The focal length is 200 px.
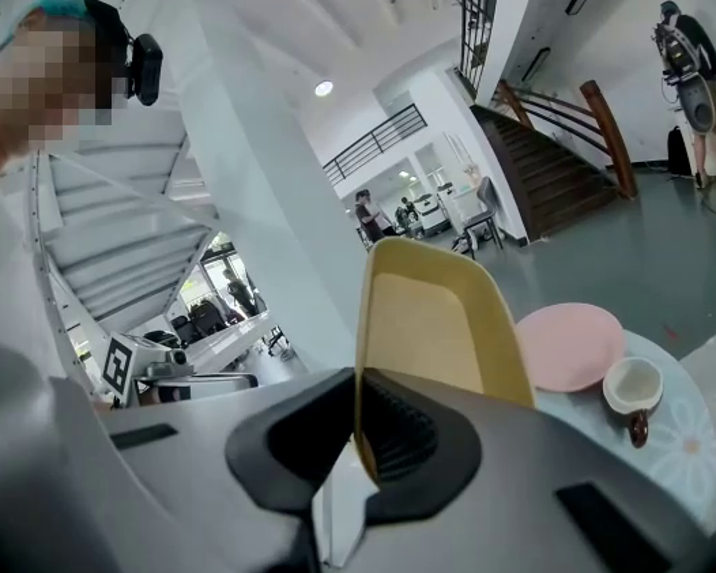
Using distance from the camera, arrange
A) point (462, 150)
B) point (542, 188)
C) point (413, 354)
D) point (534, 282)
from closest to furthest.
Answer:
point (413, 354)
point (534, 282)
point (542, 188)
point (462, 150)

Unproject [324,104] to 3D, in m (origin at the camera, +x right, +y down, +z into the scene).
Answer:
(-0.915, -4.852, 4.238)

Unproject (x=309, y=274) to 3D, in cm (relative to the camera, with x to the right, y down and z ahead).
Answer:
(-9.7, -2.4, 40.5)

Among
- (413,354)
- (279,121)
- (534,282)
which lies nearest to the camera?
(413,354)

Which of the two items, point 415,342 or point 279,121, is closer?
point 415,342

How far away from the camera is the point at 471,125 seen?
4.785 feet

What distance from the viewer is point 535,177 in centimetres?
191.1

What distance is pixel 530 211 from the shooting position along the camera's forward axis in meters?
1.563

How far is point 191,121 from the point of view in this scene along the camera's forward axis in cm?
37.0

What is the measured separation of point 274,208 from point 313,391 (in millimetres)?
375

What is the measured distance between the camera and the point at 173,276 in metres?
0.939

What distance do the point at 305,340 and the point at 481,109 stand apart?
19.892 feet

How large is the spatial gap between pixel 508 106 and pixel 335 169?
462.7cm

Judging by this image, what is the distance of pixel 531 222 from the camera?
1592mm

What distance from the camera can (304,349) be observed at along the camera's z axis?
20.58 inches

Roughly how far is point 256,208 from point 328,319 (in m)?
0.284

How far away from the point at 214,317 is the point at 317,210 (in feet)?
11.993

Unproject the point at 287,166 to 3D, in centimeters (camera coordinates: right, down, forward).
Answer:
(-16.4, -27.4, 41.4)

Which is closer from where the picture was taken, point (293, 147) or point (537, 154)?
point (293, 147)

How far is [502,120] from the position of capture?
2769mm

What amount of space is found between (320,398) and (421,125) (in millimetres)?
6322

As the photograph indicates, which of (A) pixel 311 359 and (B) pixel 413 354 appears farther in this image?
(A) pixel 311 359

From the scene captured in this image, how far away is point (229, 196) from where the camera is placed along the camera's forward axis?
414mm
